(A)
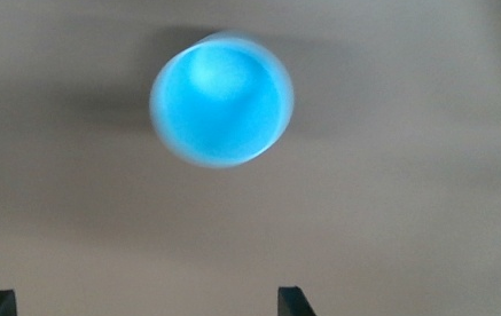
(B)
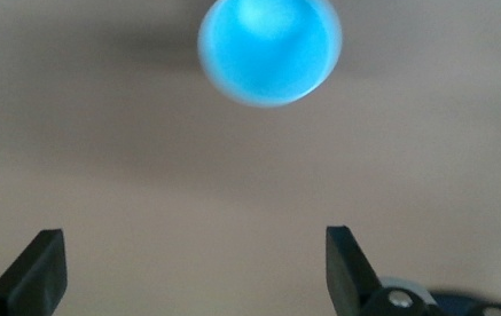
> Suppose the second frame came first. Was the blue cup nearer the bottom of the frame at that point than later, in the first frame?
No
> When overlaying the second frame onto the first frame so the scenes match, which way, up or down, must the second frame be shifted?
Down
